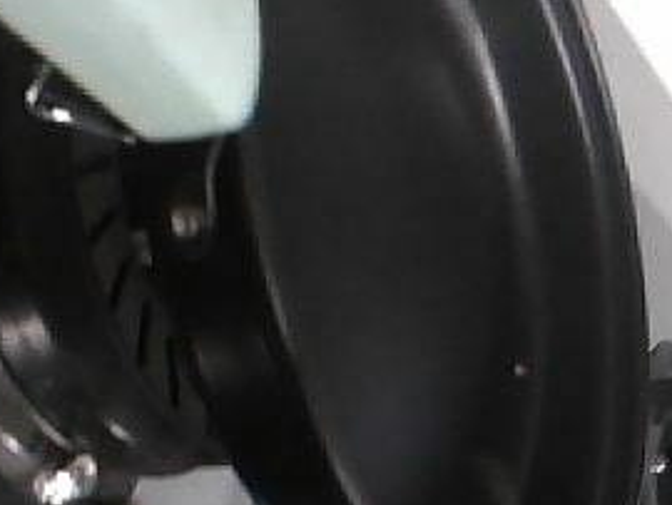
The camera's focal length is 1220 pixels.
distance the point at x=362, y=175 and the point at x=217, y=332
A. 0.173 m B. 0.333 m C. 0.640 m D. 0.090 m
D
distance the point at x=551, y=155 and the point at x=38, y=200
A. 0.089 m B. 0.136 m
B
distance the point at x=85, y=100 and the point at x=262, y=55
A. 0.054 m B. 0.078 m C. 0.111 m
A
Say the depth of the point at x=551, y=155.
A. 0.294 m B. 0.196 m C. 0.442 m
A
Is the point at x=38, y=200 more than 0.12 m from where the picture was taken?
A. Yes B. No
A
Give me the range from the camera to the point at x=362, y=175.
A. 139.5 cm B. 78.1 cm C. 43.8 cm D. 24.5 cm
D
